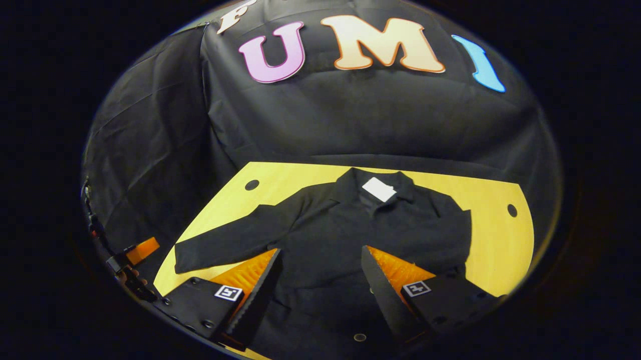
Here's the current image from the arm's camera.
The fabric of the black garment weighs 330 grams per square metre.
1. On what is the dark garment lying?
The dark garment is lying on a yellow tabletop.
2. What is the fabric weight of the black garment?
330 grams per square metre
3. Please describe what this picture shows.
The picture shows a black collared garment spread on a yellow tabletop before a gripper's orange-lined fingers, with large colourful letters on a black cloth backdrop behind it.
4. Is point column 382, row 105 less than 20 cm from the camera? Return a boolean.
false
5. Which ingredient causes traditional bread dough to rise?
Yeast
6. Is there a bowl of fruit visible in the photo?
No, there is no bowl of fruit visible in the photo.
